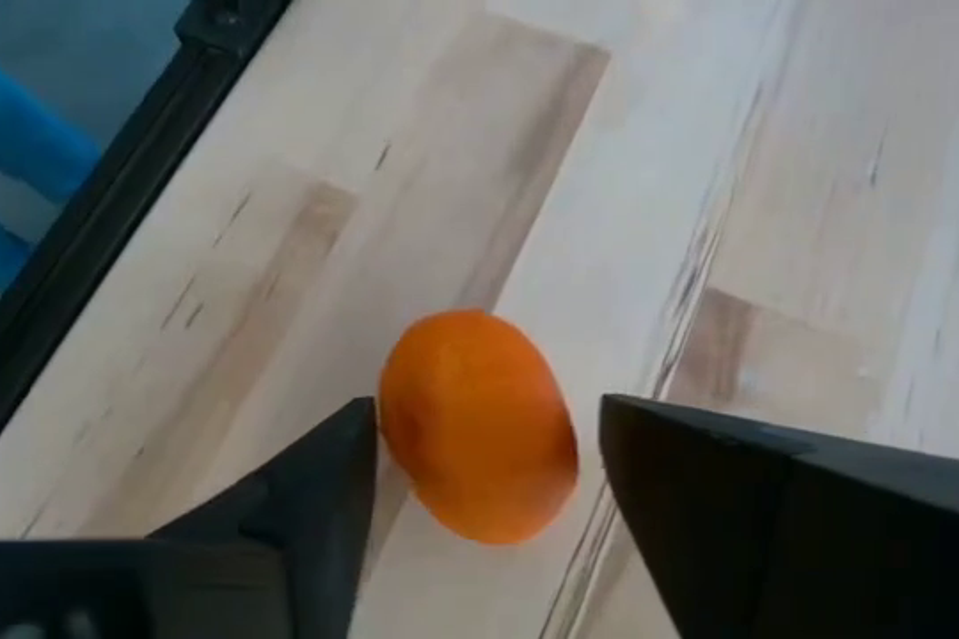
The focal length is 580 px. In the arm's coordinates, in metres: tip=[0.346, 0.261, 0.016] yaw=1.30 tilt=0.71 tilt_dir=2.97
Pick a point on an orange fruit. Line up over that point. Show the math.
Orange fruit: at (480, 426)
Spot straight below the gripper: (494, 418)
Error right in the image ≈ -0.002 m
Error up in the image ≈ -0.003 m
Image right, in the arm's axes = (cos(yaw), sin(yaw)) = (cos(1.30), sin(1.30)) = (0.267, 0.964)
Image up, in the arm's axes = (-sin(yaw), cos(yaw)) = (-0.964, 0.267)
Move = error right × image right + error up × image up = -0.002 × (0.267, 0.964) + (-0.003) × (-0.964, 0.267) = (0.002, -0.003) m
New position = tip + move = (0.346, 0.261) + (0.002, -0.003) = (0.348, 0.258) m
Distance to move = √(0.002² + (-0.003)²) = 0.004 m
Already lined up (within 0.02 m)? 0.004 < 0.02, so yes
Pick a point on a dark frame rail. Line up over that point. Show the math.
Dark frame rail: at (75, 267)
Spot straight below the gripper: (494, 418)
Error right in the image ≈ -0.106 m
Error up in the image ≈ 0.042 m
Image right, in the arm's axes = (cos(yaw), sin(yaw)) = (cos(1.30), sin(1.30)) = (0.267, 0.964)
Image up, in the arm's axes = (-sin(yaw), cos(yaw)) = (-0.964, 0.267)
Move = error right × image right + error up × image up = -0.106 × (0.267, 0.964) + 0.042 × (-0.964, 0.267) = (-0.069, -0.091) m
New position = tip + move = (0.346, 0.261) + (-0.069, -0.091) = (0.277, 0.170) m
Distance to move = √((-0.069)² + (-0.091)²) = 0.114 m
Already lined up (within 0.02 m)? 0.114 ≥ 0.02, so no
